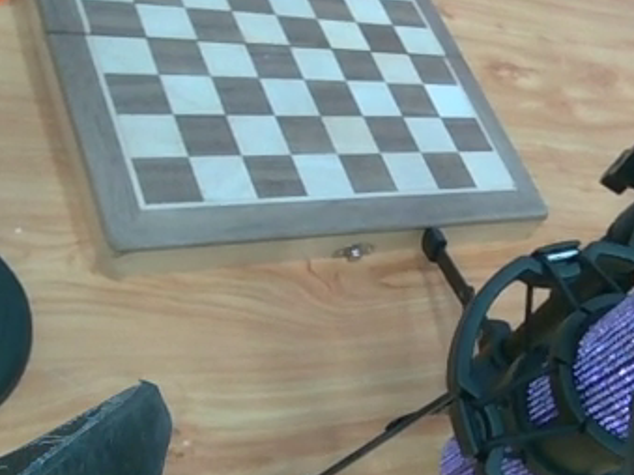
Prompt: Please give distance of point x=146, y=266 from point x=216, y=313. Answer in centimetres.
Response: ~4.2 centimetres.

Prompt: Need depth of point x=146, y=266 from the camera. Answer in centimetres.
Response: ~41.8 centimetres.

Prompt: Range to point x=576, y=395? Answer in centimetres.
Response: ~25.1 centimetres.

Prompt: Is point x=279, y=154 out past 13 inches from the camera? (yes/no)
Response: Yes.

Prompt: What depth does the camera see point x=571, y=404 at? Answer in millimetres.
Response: ~251 millimetres.

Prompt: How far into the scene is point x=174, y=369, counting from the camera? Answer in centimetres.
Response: ~39.6 centimetres.

